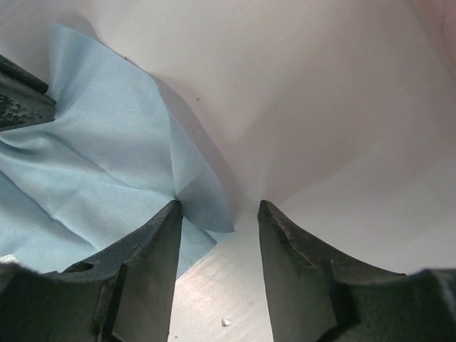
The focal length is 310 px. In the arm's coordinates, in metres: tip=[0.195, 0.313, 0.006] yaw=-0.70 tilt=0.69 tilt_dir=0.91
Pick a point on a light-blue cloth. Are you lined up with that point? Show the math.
Light-blue cloth: at (62, 183)
Where the gripper would land, going straight down: (220, 204)
Gap right in the picture ≈ -0.078 m
Gap up in the picture ≈ 0.010 m
Picture right, in the arm's axes = (cos(yaw), sin(yaw)) = (cos(-0.70), sin(-0.70)) = (0.765, -0.644)
Picture up, in the arm's axes = (-sin(yaw), cos(yaw)) = (0.644, 0.765)
Move = gap right × picture right + gap up × picture up = -0.078 × (0.765, -0.644) + 0.010 × (0.644, 0.765) = (-0.053, 0.058) m
Target = tip + move = (0.195, 0.313) + (-0.053, 0.058) = (0.142, 0.371) m
Length of the move = √((-0.053)² + 0.058²) = 0.079 m
Lined up (within 0.02 m)? 0.079 ≥ 0.02, so no
